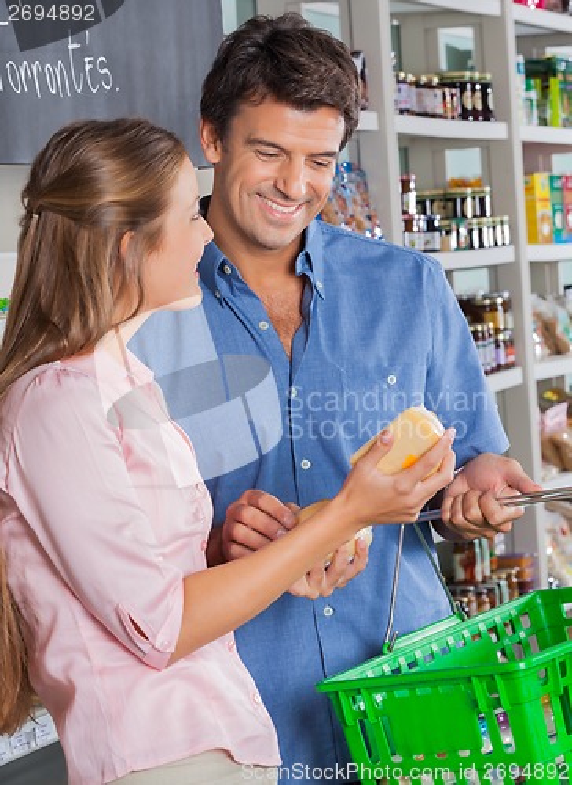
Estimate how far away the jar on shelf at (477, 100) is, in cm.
415.2
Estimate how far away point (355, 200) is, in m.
3.434
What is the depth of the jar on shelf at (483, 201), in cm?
419.5
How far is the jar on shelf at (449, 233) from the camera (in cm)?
397.5
